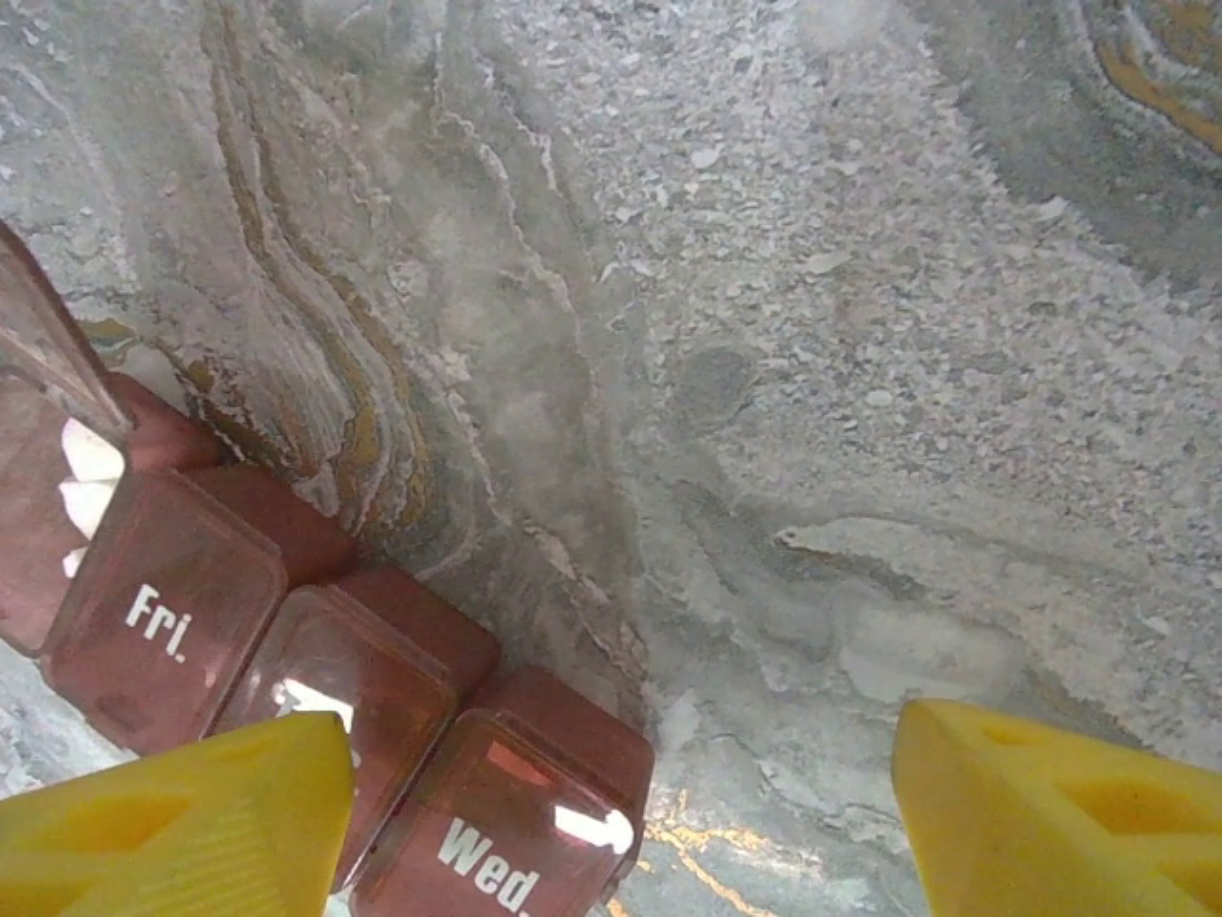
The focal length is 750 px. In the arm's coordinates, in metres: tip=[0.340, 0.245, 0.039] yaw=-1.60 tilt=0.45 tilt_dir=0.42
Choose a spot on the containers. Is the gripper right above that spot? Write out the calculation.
Containers: at (289, 640)
Going straight down, the gripper lands at: (650, 681)
Error right in the picture ≈ -0.045 m
Error up in the picture ≈ 0.012 m
Picture right, in the arm's axes = (cos(yaw), sin(yaw)) = (cos(-1.60), sin(-1.60)) = (-0.029, -1.000)
Picture up, in the arm's axes = (-sin(yaw), cos(yaw)) = (1.000, -0.029)
Move = error right × picture right + error up × picture up = -0.045 × (-0.029, -1.000) + 0.012 × (1.000, -0.029) = (0.013, 0.045) m
New position = tip + move = (0.340, 0.245) + (0.013, 0.045) = (0.353, 0.290) m
Length of the move = √(0.013² + 0.045²) = 0.047 m
Lined up (within 0.02 m)? 0.047 ≥ 0.02, so no
